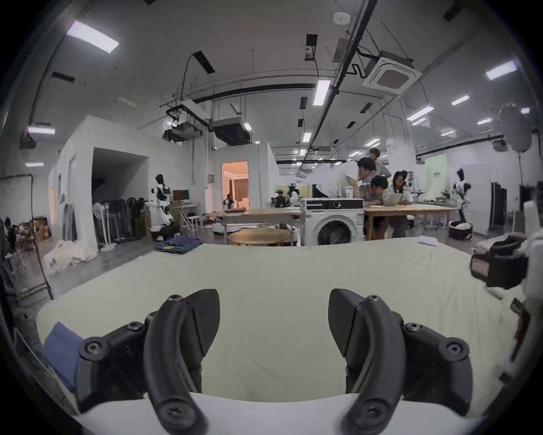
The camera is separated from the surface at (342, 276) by 55.8 cm.
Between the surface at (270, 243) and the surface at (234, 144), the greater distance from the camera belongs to the surface at (234, 144).
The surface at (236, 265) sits 71.4 cm from the camera.
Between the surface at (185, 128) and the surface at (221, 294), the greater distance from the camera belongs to the surface at (185, 128).
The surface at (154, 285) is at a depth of 47.4 cm.
